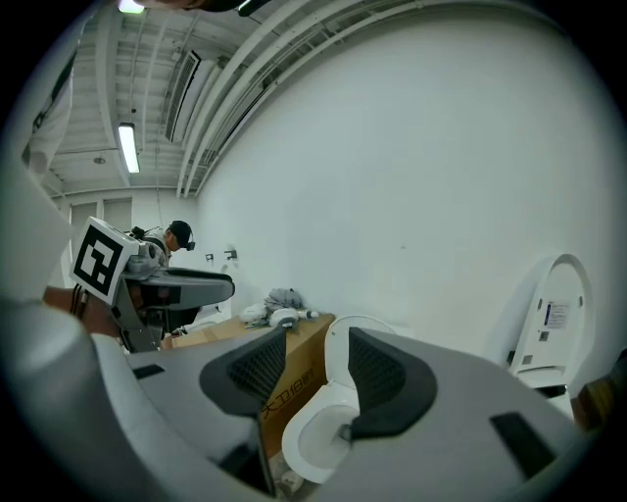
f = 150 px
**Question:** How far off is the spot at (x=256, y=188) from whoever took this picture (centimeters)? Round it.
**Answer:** 125 centimeters from the camera.

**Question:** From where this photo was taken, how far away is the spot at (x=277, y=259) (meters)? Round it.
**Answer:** It's roughly 1.15 meters from the lens.

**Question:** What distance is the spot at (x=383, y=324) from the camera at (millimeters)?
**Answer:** Its depth is about 466 millimeters.

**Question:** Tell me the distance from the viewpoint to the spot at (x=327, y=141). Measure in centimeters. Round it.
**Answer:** The camera is 75 centimeters from the spot at (x=327, y=141).

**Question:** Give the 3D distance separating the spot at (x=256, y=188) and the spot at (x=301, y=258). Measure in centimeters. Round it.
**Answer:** Around 82 centimeters, point to point.

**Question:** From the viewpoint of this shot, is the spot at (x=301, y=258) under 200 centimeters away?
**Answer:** Yes

